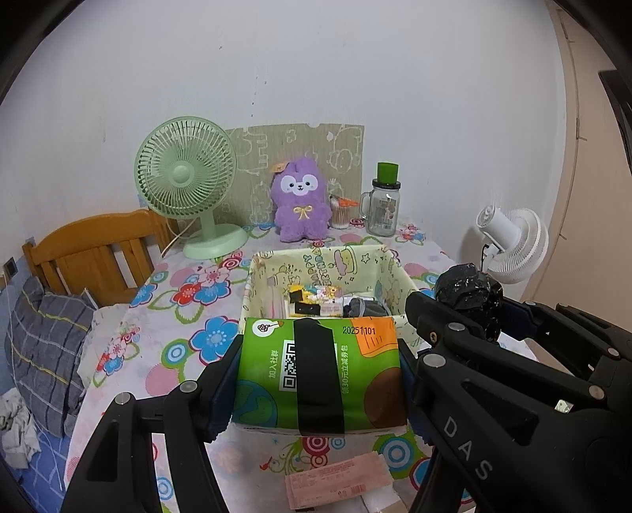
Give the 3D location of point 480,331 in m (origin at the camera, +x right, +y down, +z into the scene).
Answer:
(0.063, 0.022, 0.078)

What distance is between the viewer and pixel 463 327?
82 millimetres

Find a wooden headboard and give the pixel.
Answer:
(94,252)

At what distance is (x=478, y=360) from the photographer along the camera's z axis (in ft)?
0.207

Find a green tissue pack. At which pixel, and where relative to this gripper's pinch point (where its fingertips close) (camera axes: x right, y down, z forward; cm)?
(273, 379), offset (-1.8, 0.7, -3.9)

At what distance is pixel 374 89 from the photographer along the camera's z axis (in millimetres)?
513

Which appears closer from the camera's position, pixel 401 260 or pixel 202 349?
pixel 202 349

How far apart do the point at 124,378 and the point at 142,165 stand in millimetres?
382

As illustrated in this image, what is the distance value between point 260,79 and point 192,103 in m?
0.193

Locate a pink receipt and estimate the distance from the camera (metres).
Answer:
(336, 481), 0.160 metres

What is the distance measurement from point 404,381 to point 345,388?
0.081 feet

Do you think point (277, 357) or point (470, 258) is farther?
point (470, 258)

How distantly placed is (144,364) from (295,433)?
0.320 m

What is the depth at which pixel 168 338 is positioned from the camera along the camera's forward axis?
1.051 feet

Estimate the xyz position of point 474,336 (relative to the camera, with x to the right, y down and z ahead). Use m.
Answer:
(0.057, 0.022, 0.073)

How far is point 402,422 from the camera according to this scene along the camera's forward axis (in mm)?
81

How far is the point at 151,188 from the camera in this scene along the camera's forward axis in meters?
0.378

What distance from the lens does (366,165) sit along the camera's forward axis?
25.20 inches

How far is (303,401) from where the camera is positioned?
8.6 cm

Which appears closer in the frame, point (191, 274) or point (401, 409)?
point (401, 409)
